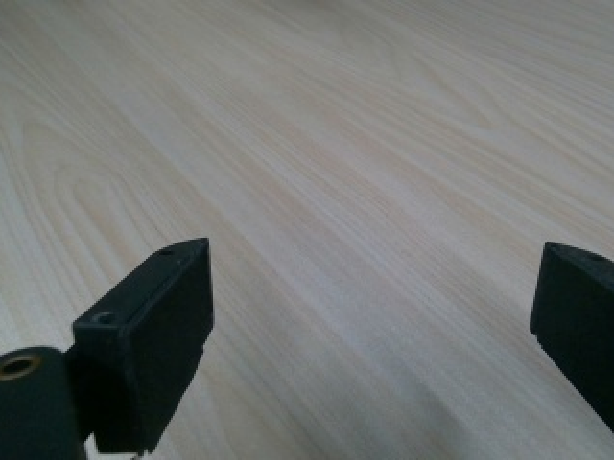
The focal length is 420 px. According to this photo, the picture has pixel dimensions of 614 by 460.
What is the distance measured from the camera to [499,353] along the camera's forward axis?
0.440ft

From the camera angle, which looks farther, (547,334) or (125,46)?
(125,46)

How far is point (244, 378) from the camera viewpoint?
13.2cm

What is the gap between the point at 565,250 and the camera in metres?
0.085

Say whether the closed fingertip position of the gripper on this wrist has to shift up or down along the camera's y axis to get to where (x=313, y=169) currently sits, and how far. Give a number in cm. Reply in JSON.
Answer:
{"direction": "up", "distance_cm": 3.3}

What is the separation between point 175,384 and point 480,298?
10.9 cm

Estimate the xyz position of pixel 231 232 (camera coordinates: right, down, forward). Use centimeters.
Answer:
(-2.9, 0.1, 16.5)

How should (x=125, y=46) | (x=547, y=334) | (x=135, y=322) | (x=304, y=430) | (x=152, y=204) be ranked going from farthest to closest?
(x=125, y=46)
(x=152, y=204)
(x=304, y=430)
(x=547, y=334)
(x=135, y=322)

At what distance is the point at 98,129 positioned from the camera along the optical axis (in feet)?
0.660

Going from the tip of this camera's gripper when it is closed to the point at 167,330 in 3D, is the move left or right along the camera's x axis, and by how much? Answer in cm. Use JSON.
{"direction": "left", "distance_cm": 4.0}

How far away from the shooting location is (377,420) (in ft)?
0.404

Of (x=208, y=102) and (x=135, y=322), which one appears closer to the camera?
(x=135, y=322)

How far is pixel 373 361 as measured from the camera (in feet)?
0.439

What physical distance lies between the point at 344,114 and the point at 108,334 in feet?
0.554

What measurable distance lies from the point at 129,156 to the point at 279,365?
11.8cm

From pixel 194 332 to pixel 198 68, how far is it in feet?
0.602

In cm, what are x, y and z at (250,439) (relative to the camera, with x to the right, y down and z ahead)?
(-1.6, 6.1, 12.1)

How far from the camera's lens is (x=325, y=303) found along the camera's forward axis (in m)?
0.146

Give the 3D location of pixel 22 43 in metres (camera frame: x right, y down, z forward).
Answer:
(-0.161, -0.106, 0.245)

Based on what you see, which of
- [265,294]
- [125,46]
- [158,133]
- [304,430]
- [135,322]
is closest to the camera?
[135,322]

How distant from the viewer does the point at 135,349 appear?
0.217 ft

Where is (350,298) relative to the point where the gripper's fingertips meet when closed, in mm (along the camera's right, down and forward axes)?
(0, 18, 36)

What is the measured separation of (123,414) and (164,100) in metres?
0.179

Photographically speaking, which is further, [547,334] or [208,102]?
[208,102]

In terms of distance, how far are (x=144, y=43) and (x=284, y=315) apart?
192 millimetres

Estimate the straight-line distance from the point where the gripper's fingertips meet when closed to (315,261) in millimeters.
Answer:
47

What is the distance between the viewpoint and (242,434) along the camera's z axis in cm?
12.2
